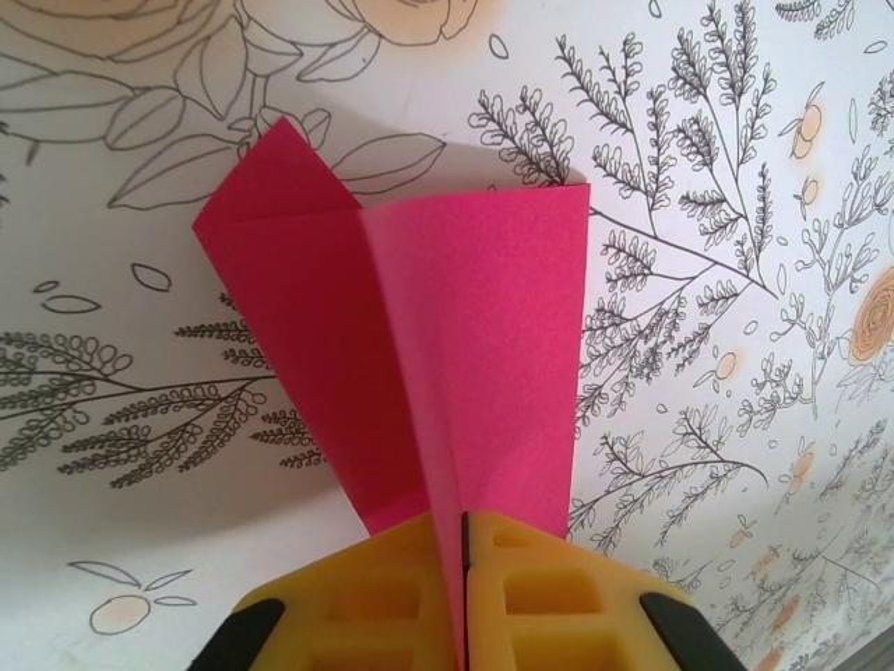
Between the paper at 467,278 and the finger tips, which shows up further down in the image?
the finger tips
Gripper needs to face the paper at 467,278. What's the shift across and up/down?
right 0.1 centimeters, then up 3.8 centimeters
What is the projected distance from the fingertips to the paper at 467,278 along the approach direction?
roughly 2.5 centimeters
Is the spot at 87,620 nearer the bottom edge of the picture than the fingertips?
yes
